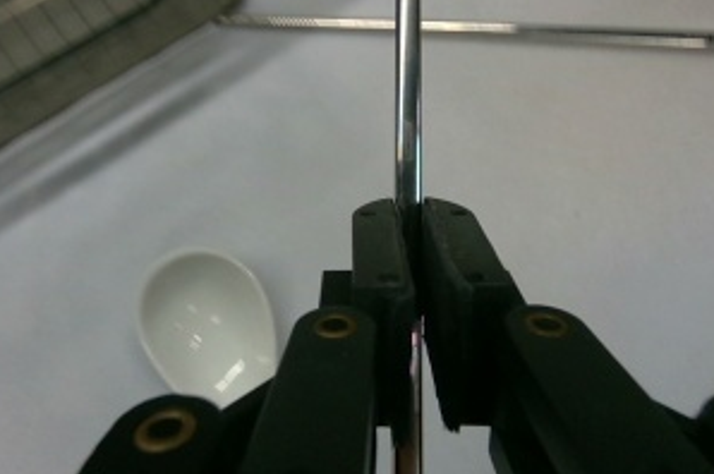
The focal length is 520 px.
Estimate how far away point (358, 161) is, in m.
0.20
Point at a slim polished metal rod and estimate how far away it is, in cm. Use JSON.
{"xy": [540, 32], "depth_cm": 22.2}
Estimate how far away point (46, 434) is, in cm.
17.1
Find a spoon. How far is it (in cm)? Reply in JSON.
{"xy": [207, 310], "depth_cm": 18.5}
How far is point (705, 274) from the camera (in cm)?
20.8
